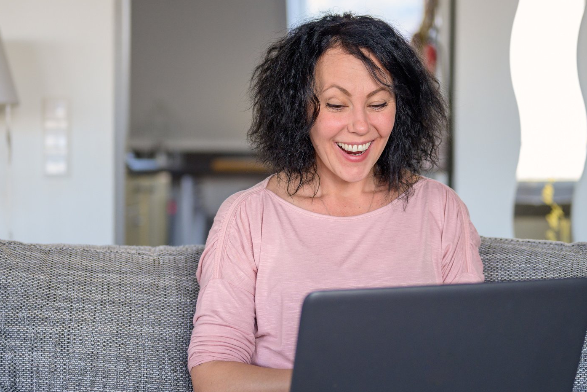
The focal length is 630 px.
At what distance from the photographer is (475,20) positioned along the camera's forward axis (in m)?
2.79

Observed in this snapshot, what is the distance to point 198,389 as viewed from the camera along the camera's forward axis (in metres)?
1.01

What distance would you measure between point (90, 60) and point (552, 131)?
2.03 metres

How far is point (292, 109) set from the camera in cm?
124

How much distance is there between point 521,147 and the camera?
2.83 meters

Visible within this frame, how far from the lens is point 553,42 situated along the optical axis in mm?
2774

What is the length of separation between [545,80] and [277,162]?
6.33 feet

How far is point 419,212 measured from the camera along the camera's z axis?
129 centimetres

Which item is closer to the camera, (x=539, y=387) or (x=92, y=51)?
(x=539, y=387)

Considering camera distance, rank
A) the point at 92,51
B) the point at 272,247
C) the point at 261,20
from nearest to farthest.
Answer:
1. the point at 272,247
2. the point at 92,51
3. the point at 261,20

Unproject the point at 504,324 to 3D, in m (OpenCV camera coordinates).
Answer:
(0.23, 0.14, 0.69)

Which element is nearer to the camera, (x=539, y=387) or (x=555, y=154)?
(x=539, y=387)

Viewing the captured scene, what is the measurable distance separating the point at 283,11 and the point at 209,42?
0.67 metres

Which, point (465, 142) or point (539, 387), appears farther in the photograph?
point (465, 142)

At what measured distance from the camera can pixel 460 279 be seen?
1.22 metres

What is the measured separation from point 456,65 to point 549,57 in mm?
401

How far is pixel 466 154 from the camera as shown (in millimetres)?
2852

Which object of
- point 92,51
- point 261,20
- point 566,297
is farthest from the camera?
point 261,20

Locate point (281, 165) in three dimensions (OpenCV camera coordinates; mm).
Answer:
(-25, -64, 1301)

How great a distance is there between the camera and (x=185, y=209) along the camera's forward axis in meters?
4.00

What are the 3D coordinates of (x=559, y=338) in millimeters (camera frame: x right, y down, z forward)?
(305, 163, 729)

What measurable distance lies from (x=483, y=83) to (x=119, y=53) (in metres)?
1.60

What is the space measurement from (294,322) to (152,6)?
300 centimetres
